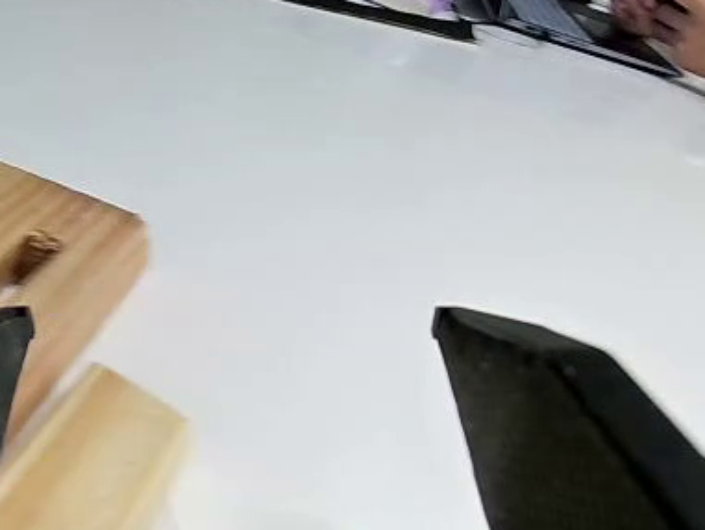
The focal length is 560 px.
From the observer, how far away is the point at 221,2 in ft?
1.683

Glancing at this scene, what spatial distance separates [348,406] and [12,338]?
133 millimetres

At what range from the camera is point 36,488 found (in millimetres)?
123

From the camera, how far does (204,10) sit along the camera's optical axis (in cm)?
48.6

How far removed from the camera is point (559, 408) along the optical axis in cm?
7.1

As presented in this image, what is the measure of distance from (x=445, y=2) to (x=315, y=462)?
0.661 m

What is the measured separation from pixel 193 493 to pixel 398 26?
574 millimetres

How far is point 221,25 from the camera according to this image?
0.467 m

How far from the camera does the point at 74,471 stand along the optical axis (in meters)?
0.130

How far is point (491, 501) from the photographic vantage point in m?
0.085

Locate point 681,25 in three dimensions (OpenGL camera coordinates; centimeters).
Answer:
(39.0, 28.7, -76.9)

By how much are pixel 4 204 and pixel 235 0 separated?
0.424 metres

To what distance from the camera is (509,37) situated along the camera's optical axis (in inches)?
28.71

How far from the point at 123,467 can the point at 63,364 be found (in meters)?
0.043

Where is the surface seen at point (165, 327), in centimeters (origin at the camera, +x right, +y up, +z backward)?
(-6.8, -2.3, -19.6)

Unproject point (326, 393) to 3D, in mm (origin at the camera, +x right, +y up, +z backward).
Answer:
(-9, -46, -200)

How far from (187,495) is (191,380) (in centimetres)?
4.1

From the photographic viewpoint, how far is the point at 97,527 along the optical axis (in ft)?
0.405
